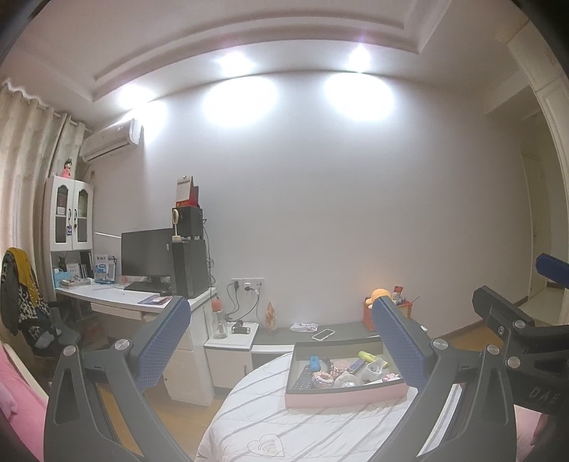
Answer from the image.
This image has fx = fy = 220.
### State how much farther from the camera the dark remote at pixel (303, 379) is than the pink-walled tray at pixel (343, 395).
Around 0.4 feet

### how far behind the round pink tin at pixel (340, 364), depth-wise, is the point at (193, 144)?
Around 3.8 feet

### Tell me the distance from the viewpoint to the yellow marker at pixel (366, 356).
Around 1.7 feet

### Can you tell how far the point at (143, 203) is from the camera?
Around 5.3 feet

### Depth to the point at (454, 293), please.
Around 4.8 feet

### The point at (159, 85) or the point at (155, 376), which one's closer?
The point at (155, 376)

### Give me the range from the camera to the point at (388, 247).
Around 5.0 feet

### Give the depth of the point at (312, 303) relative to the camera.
Around 5.1 feet

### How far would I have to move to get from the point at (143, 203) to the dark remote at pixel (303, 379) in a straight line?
Around 5.9 feet

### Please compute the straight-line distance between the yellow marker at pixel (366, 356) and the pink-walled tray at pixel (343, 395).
Around 0.7 feet

